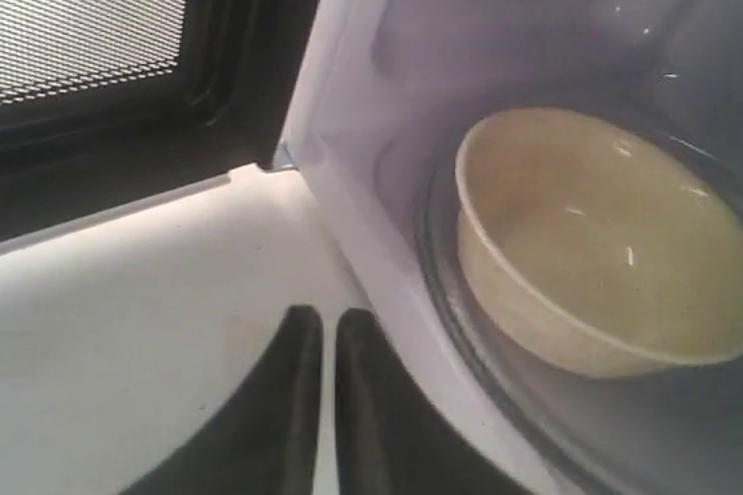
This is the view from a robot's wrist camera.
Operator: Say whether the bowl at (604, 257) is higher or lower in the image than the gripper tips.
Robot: The bowl at (604, 257) is higher in the image.
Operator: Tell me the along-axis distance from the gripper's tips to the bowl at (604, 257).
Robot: About 167mm, forward only.
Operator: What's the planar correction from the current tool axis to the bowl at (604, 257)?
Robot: The gripper should go 126mm right and 64mm down.
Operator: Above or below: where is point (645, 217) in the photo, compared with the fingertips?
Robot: Point (645, 217) appears above the fingertips in the photo.
